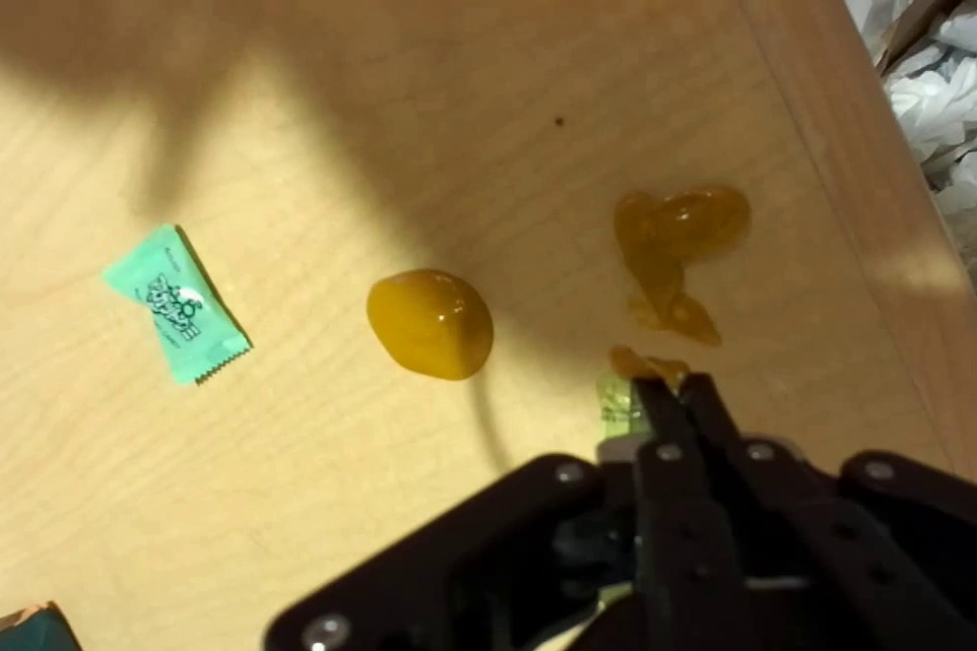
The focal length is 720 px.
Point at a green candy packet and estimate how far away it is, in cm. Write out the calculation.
Position in the image: (178, 302)
Opposite edges: (137, 245), (223, 367)
Span in pixels = sqrt((223 - 137)^2 + (367 - 245)^2) = 149 px
Real span: about 5.8 cm
Distance = focal length * real span / span in pixels = 720 * 5.8 / 149 = 28.0 cm
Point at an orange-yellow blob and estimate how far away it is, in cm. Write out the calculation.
Position in the image: (431, 323)
Opposite edges: (417, 372), (442, 271)
Span in pixels = sqrt((442 - 417)^2 + (372 - 271)^2) = 104 px
Real span: about 3.8 cm
Distance = focal length * real span / span in pixels = 720 * 3.8 / 104 = 26.3 cm
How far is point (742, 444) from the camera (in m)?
0.133
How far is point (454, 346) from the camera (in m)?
0.248
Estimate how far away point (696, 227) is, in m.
0.216
